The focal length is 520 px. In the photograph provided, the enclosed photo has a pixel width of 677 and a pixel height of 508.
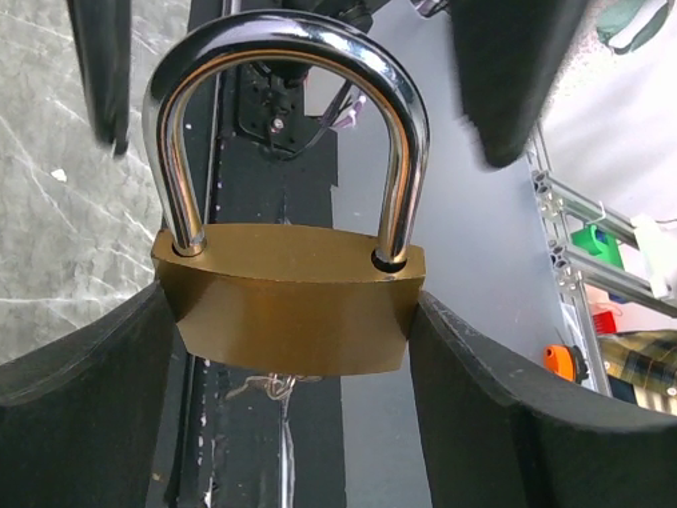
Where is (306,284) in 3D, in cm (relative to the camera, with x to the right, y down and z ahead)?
(-0.8, 0.7, 12.4)

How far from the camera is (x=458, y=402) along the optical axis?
0.097 meters

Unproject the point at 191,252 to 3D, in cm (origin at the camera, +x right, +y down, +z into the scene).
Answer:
(-3.5, 0.0, 12.4)

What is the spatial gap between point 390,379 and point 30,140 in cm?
33.4

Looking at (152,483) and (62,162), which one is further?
(62,162)

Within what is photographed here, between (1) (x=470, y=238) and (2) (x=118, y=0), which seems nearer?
(2) (x=118, y=0)

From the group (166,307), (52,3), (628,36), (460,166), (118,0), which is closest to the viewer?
(118,0)

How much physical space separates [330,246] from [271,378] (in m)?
0.271

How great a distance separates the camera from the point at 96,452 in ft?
0.296

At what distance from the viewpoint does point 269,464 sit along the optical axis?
359 mm

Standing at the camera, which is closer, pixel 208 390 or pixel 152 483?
pixel 152 483

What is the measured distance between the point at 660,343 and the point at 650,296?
0.101 metres

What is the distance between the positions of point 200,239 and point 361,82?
0.057m

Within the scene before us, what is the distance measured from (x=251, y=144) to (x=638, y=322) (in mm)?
897

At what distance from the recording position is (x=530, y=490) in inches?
2.57

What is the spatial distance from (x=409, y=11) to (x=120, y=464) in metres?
0.747

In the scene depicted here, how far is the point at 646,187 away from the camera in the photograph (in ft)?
5.116

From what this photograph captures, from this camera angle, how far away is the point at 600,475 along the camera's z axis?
0.053 m

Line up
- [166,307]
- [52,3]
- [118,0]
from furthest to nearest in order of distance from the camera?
[52,3] → [166,307] → [118,0]

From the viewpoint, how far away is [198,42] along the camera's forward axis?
0.268ft

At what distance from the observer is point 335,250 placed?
12.9 centimetres

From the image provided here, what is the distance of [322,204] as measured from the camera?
48.0cm

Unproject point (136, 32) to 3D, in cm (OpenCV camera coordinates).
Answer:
(-16.6, -18.3, 41.7)
